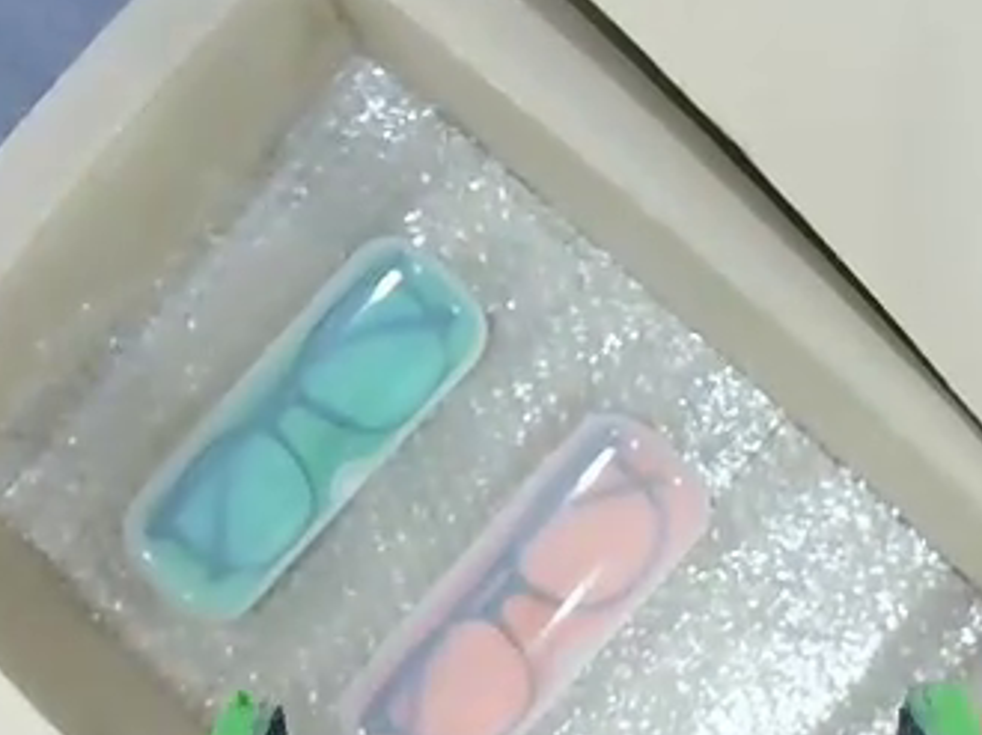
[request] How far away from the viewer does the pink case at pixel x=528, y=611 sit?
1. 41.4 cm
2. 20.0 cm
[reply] 1.
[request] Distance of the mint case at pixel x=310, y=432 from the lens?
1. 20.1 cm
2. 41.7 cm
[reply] 2.
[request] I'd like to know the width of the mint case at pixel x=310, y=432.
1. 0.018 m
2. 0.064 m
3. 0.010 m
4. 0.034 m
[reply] 2.
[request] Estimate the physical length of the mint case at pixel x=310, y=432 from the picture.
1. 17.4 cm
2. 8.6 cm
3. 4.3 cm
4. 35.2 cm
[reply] 1.
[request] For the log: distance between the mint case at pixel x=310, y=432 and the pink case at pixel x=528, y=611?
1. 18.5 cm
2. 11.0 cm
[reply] 2.
